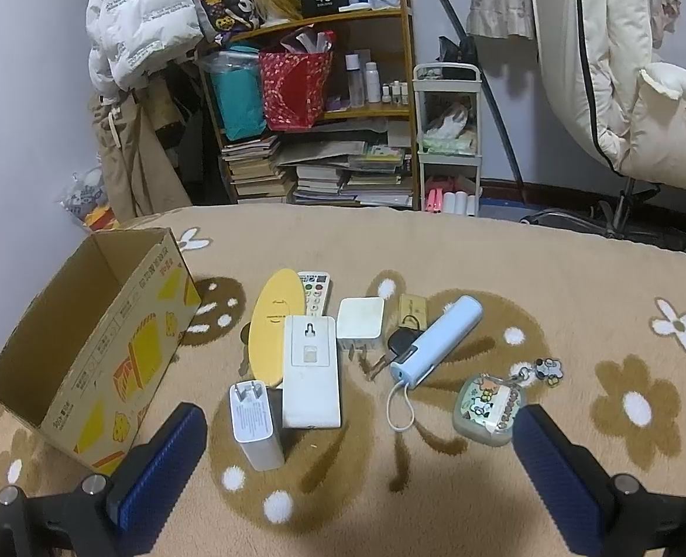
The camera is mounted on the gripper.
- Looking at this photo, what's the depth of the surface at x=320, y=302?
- 38.3 cm
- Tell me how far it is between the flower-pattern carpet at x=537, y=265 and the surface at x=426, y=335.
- 19.7 cm
